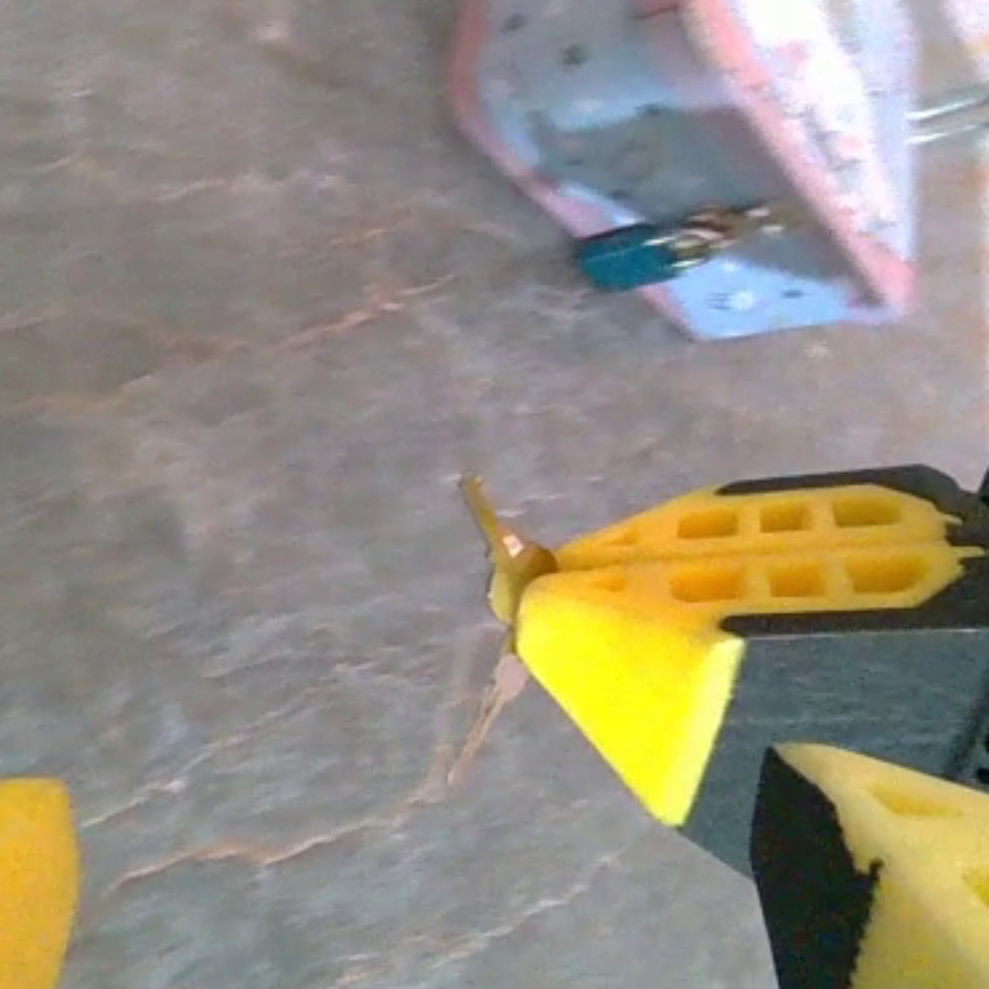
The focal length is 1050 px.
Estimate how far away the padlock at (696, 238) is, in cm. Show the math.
Real size ~ 6.3 cm
Edges: (580, 271), (783, 215)
Size in the image = sqrt((783 - 580)**2 + (271 - 215)**2) = 211 px
Distance = focal length * real size / size in the image = 1050 * 6.3 / 211 = 31.4 cm
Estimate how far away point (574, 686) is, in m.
0.164
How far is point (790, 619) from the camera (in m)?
0.144
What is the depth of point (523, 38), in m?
0.277
